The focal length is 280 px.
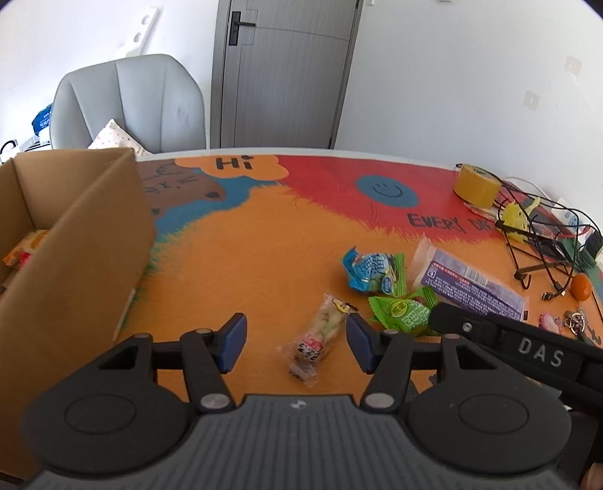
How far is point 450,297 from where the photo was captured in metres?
0.198

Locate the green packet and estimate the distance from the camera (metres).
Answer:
[401, 310], 0.177 metres

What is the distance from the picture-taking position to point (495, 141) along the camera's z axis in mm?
659

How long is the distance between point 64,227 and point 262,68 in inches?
67.64

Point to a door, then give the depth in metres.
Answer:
(283,71), 1.459 metres

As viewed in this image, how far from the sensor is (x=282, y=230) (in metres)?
0.267

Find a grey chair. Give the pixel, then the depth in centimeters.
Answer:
(127, 101), 59.9 centimeters

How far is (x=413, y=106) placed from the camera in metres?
1.022

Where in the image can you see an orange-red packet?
(25,252)

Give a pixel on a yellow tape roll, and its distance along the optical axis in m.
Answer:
[475, 185], 0.373 m

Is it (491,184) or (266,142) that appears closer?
(491,184)

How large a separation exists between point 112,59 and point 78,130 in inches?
42.04

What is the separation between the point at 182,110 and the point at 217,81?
960 mm

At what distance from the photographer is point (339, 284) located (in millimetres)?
224

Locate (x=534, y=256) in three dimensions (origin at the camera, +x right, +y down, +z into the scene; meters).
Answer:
(0.355, 0.005, 0.307)

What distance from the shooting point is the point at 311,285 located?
219 mm

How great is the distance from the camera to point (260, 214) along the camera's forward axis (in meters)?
0.283

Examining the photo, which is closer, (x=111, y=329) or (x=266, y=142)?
(x=111, y=329)

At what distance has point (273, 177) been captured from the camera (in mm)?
347

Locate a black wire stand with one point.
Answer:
(539,241)

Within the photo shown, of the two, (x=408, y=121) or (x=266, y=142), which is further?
(x=266, y=142)

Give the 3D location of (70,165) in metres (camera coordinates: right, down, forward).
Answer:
(-0.166, -0.064, 0.148)

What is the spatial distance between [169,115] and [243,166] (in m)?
0.515
